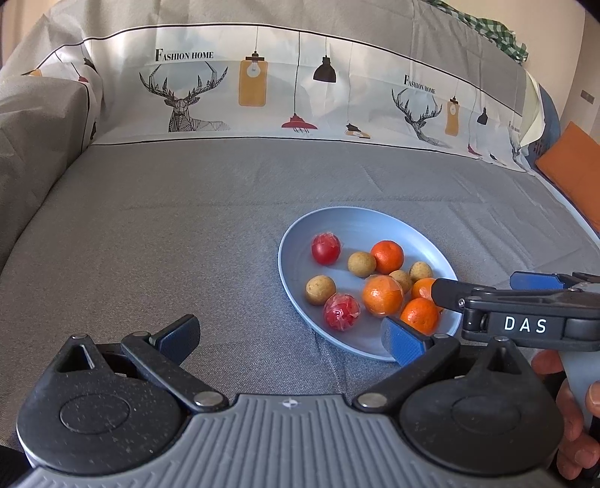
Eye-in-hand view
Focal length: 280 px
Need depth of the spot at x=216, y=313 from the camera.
23 cm, roughly.
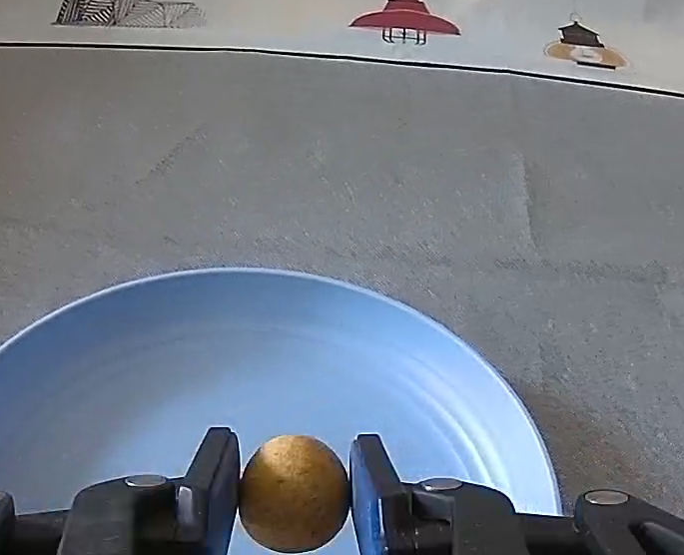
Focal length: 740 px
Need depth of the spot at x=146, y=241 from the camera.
34 cm, roughly.
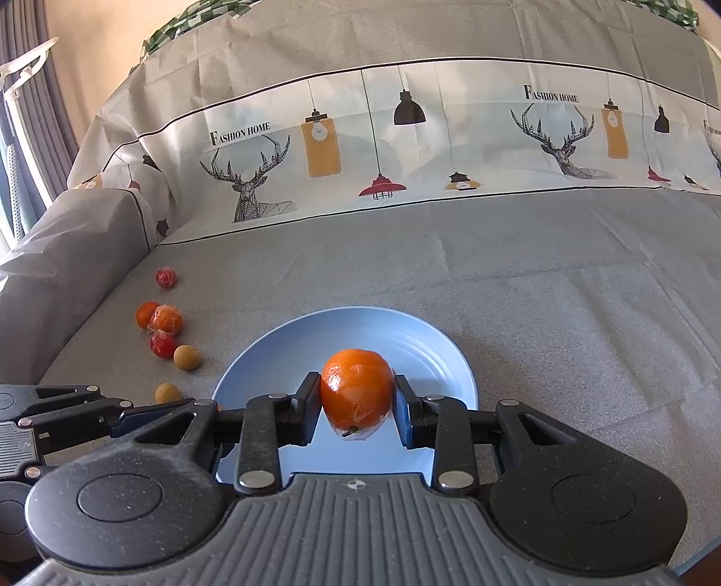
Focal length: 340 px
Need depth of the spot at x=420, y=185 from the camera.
54 cm, roughly.
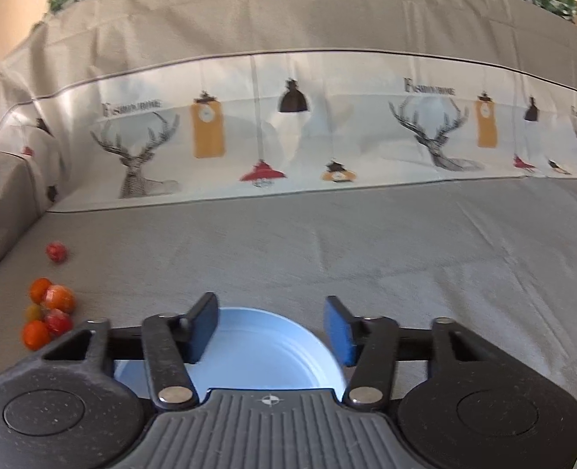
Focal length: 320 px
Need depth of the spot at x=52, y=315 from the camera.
29 cm, roughly.
